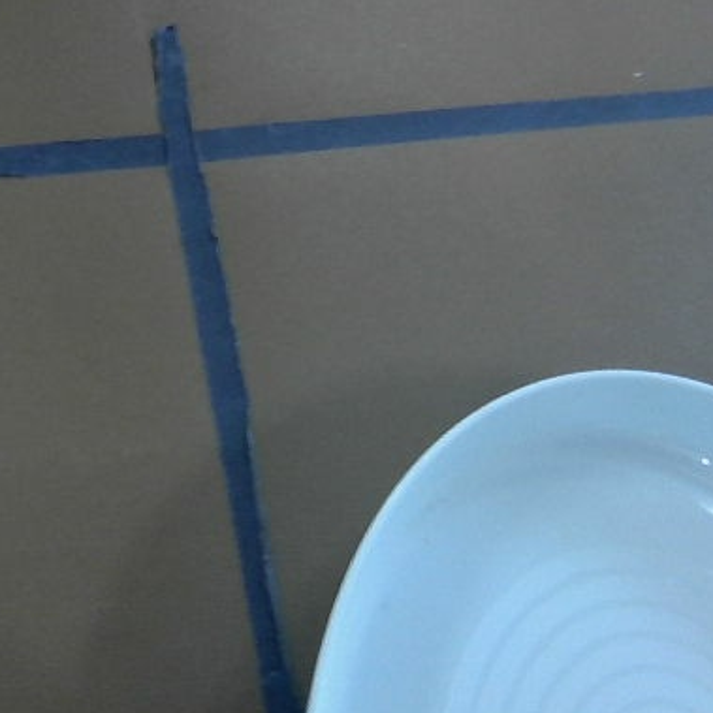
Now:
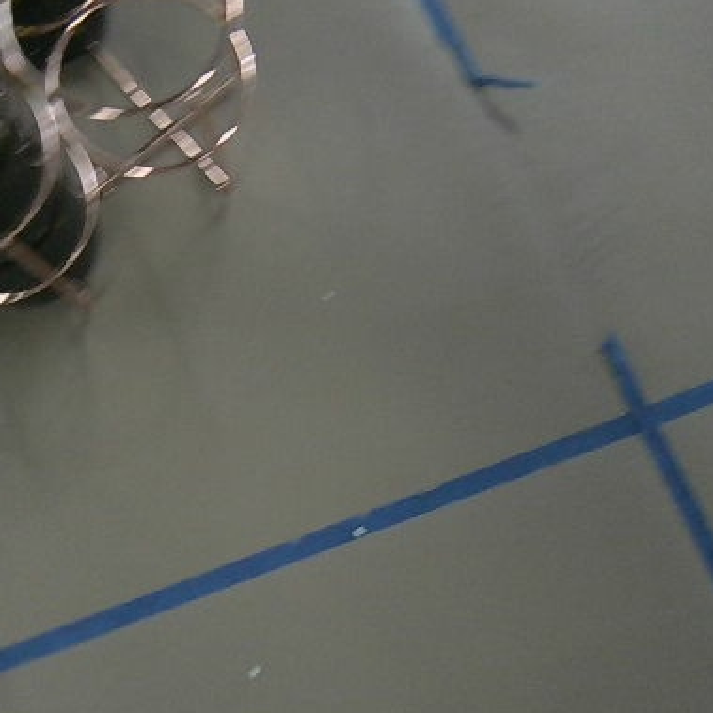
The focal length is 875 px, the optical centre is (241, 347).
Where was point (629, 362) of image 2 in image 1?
[183, 68]
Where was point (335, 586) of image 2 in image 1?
out of view
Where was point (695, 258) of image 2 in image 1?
out of view
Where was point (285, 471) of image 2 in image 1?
out of view
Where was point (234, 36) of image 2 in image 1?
out of view
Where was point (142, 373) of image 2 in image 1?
out of view
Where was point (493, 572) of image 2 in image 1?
out of view
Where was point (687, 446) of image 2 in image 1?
[234, 201]
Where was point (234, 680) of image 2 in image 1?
out of view
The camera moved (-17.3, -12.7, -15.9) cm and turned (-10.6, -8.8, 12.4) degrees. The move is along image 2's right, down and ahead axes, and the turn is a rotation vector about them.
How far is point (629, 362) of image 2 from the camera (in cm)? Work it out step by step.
Same point in image 1: (183, 68)
Lens distortion: small
With the camera's turn undone = (183, 68) rotated by (10.6, 8.8, -12.4) degrees = (236, -115)
Shift in y = -115 − 362 = -477 px
Pixels from centre = -115 − 347 = -462 px
Depth = (focal length × move down − pixels from centre × move ahead) / shift = (875 × (-12.7) − (-462) × (-15.9)) / (-477) = (-11112.5 − 7345.8) / (-477) = -18458.3 / (-477) = 38.7 cm
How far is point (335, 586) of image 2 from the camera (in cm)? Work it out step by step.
Same point in image 1: out of view, so can't triangulate
Estimated depth ≈ 37.9 cm
